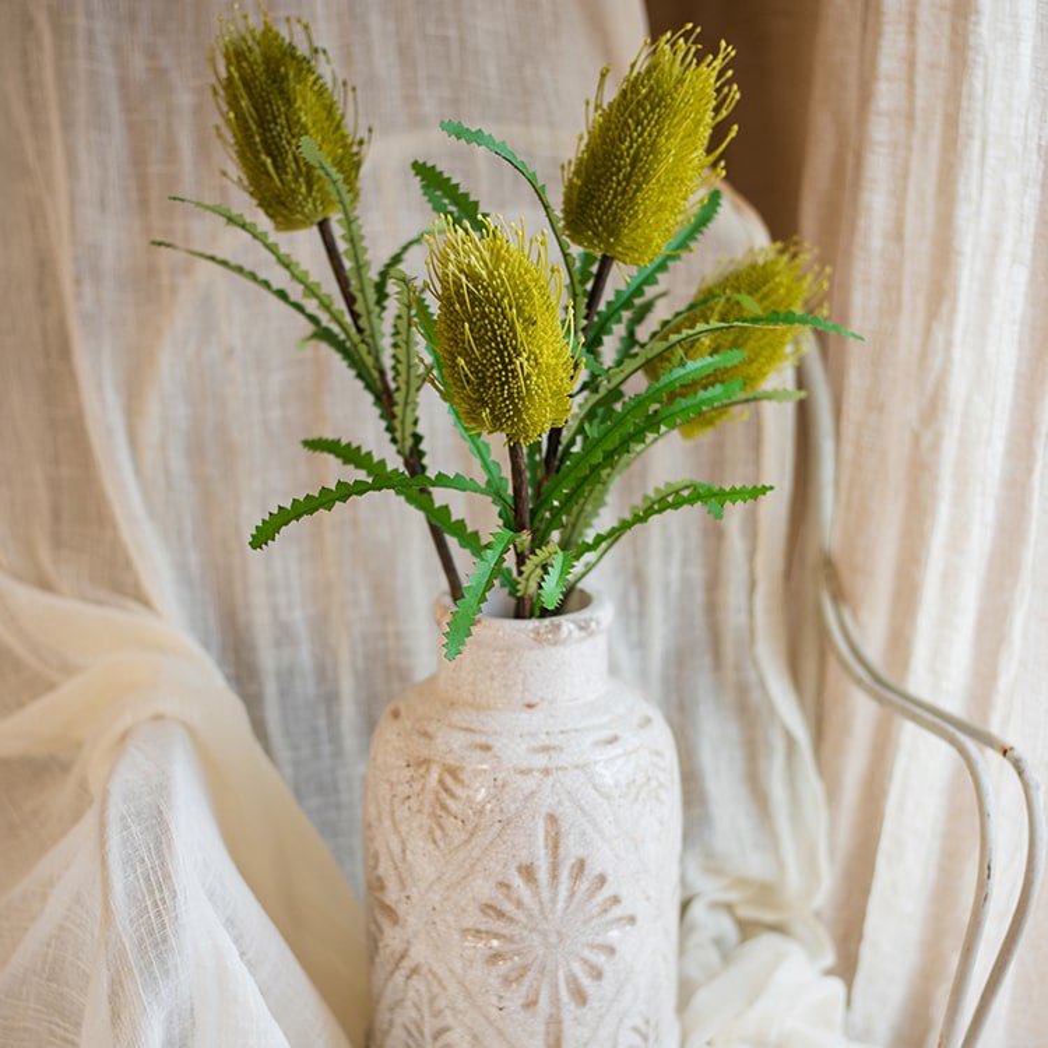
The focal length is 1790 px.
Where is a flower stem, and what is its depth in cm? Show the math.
Position in the image: (387, 400)
Edge pixels: (323, 218), (460, 598)
Apparent size = √((460 - 323)² + (598 - 218)²) = 404 px
Actual size ≈ 20.4 cm
Depth = focal length · actual size / apparent size = 1790 · 20.4 / 404 = 90.4 cm
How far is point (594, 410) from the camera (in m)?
0.914
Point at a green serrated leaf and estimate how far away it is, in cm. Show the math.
Position in the image: (352, 256)
Edge pixels: (308, 136), (377, 382)
Apparent size = √((377 - 308)² + (382 - 136)²) = 255 px
Actual size ≈ 12.7 cm
Depth = focal length · actual size / apparent size = 1790 · 12.7 / 255 = 89.1 cm
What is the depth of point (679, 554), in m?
1.136
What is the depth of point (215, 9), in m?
1.005
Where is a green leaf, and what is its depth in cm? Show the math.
Position in the image: (633, 439)
Edge pixels: (533, 517), (739, 380)
Apparent size = √((739 - 533)² + (517 - 380)²) = 247 px
Actual size ≈ 12.0 cm
Depth = focal length · actual size / apparent size = 1790 · 12.0 / 247 = 87.0 cm
